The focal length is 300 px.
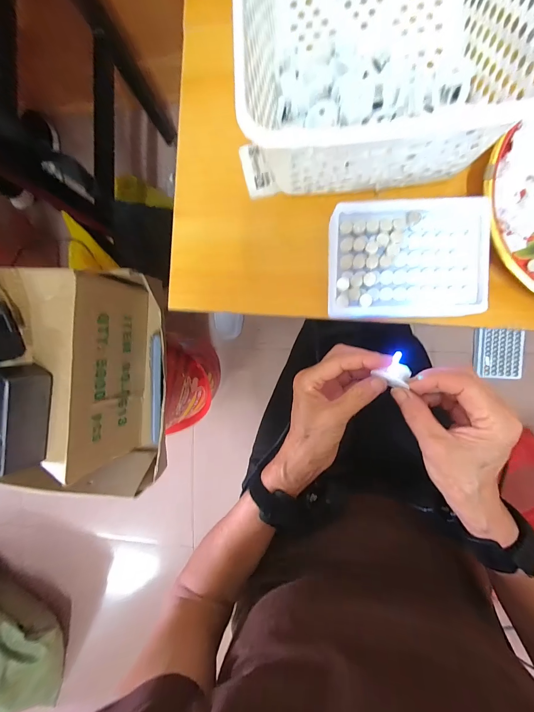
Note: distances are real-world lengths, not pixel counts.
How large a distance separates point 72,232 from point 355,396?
831 millimetres

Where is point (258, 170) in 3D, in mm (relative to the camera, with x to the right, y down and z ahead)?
(-9, -196, 316)

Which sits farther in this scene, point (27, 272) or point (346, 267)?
point (27, 272)

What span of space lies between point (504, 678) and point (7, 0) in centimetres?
82.9

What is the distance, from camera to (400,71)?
278mm

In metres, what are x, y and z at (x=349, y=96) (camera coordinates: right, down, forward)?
(0.075, -0.238, 0.273)

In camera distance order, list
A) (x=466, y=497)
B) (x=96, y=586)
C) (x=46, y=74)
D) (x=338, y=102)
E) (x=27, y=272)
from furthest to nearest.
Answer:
1. (x=96, y=586)
2. (x=46, y=74)
3. (x=27, y=272)
4. (x=338, y=102)
5. (x=466, y=497)

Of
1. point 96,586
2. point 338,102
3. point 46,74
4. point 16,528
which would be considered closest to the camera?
point 338,102

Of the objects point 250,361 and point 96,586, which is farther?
point 96,586

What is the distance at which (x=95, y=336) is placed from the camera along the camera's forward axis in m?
0.387

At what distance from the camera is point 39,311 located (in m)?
0.376

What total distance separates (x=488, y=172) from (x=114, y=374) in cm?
48.4

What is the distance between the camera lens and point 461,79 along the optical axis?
0.257 m

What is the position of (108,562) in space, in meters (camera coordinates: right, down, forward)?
(-0.593, 0.772, 1.114)

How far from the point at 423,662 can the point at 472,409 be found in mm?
173

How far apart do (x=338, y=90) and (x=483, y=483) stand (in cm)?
35.8

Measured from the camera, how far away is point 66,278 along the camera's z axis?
0.351 metres

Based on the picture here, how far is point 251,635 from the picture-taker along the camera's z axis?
0.743 feet

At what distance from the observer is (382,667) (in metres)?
0.190

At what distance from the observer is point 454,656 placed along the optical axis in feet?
0.677

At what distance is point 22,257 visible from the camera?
0.687 m

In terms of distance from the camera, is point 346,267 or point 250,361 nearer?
point 346,267

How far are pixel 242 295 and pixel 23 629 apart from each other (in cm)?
106.5
